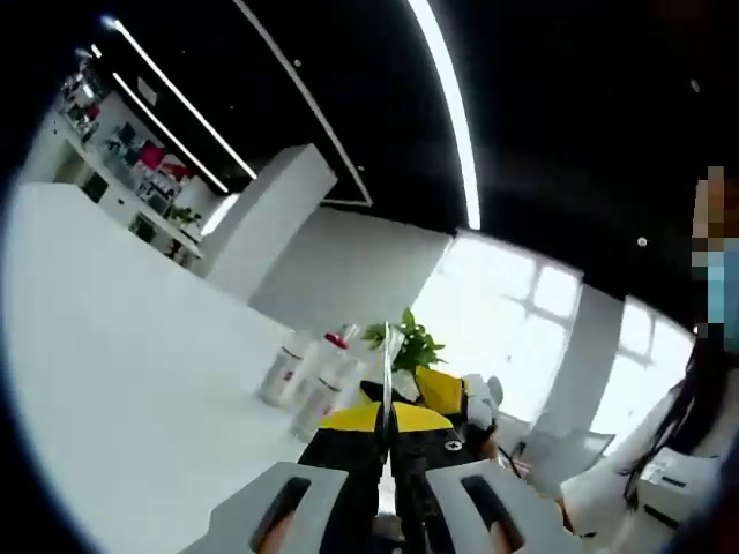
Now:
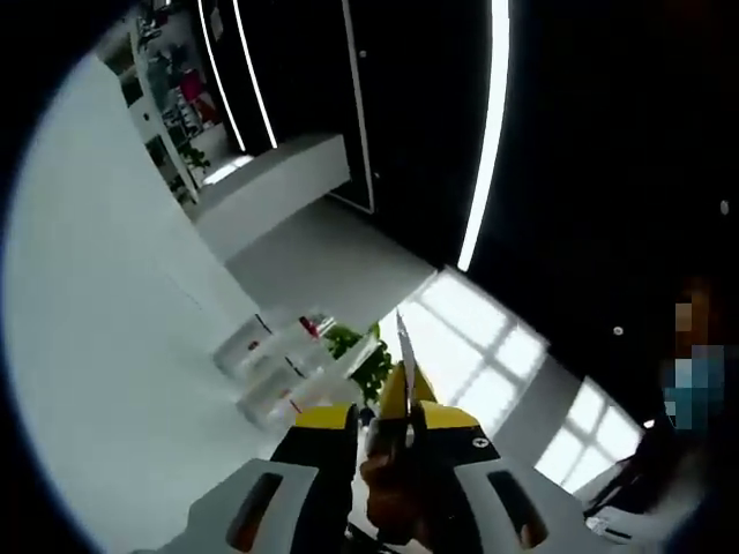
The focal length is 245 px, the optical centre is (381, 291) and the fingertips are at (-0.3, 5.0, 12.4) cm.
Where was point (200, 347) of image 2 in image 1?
[239, 389]
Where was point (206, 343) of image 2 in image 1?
[243, 383]
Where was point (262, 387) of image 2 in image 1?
[306, 408]
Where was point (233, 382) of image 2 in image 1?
[282, 410]
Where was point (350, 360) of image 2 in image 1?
[380, 361]
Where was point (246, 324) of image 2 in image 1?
[278, 358]
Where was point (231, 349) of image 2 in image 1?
[270, 383]
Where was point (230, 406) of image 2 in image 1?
[282, 435]
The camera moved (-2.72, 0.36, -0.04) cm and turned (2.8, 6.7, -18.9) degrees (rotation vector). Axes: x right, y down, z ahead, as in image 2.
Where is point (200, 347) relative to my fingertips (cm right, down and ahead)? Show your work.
Match in image 1: (239, 389)
Lens distortion: too large to triangulate
Estimated depth ≈ 23.3 cm
Right of the camera ≈ -22.0 cm
Down from the camera ≈ 6.9 cm
From the fingertips = (right, down, depth) - fingertips = (-22.0, 6.9, 23.3) - (-0.3, 5.0, 12.4) = (-21.7, 1.9, 10.9) cm
Between the fingers? no
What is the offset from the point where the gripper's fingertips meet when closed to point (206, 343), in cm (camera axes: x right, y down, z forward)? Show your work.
Match in image 1: (243, 383)
Lens distortion: too large to triangulate
Estimated depth ≈ 26.0 cm
Right of the camera ≈ -23.3 cm
Down from the camera ≈ 6.9 cm
From the fingertips = (right, down, depth) - fingertips = (-23.3, 6.9, 26.0) - (-0.3, 5.0, 12.4) = (-23.0, 1.9, 13.6) cm
Between the fingers? no
